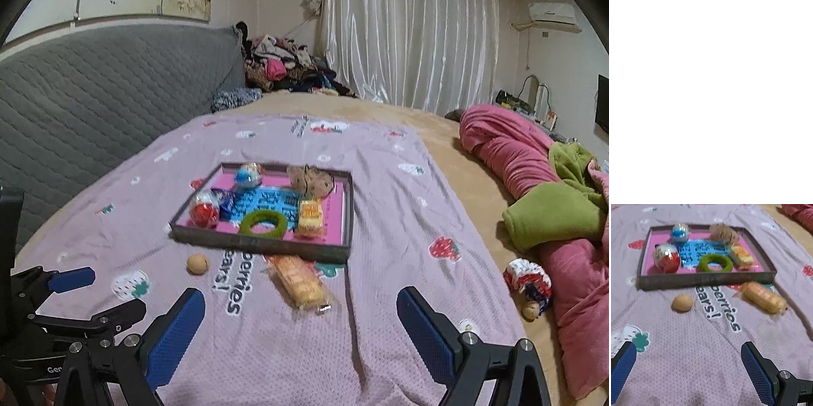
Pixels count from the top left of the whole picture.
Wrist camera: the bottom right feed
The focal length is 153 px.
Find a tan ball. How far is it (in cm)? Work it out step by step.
Position in the image: (682, 302)
Edge pixels: (671, 303), (693, 303)
Size in pixels = 693 − 671 = 22 px
Real size ≈ 3.8 cm
Depth = focal length × real size ÷ size in pixels = 153 × 3.8 ÷ 22 = 26.4 cm
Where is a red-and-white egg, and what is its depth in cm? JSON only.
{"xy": [667, 257], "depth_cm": 27.7}
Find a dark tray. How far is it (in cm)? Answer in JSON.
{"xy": [705, 280], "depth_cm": 30.3}
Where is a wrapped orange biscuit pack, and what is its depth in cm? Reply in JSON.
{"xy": [764, 297], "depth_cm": 25.4}
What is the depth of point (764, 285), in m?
0.32
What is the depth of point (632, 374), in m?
0.18
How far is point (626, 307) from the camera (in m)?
0.26
